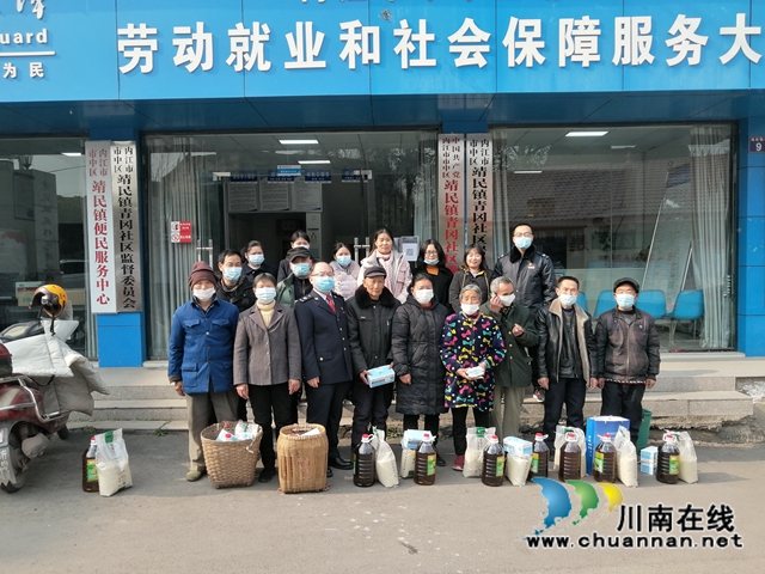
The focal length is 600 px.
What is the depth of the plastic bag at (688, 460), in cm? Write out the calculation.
Edge pixels: (685, 431), (689, 483)
Actual size ≈ 38.4 cm
Apparent size = √((689 − 685)² + (483 − 431)²) = 52 px
Distance from the camera = focal length × actual size ÷ apparent size = 600 × 38.4 ÷ 52 = 443.1 cm
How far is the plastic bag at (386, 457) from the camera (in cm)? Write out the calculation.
Edge pixels: (380, 429), (389, 487)
Actual size ≈ 44.1 cm
Apparent size = √((389 − 380)² + (487 − 429)²) = 59 px
Distance from the camera = focal length × actual size ÷ apparent size = 600 × 44.1 ÷ 59 = 448.5 cm
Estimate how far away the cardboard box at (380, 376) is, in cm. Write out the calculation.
Edge pixels: (367, 380), (394, 372)
Actual size ≈ 21.2 cm
Apparent size = √((394 − 367)² + (380 − 372)²) = 28 px
Distance from the camera = focal length × actual size ÷ apparent size = 600 × 21.2 ÷ 28 = 454.3 cm
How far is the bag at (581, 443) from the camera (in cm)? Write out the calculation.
Edge pixels: (581, 429), (581, 477)
Actual size ≈ 36.9 cm
Apparent size = 477 − 429 = 48 px
Distance from the camera = focal length × actual size ÷ apparent size = 600 × 36.9 ÷ 48 = 461.2 cm
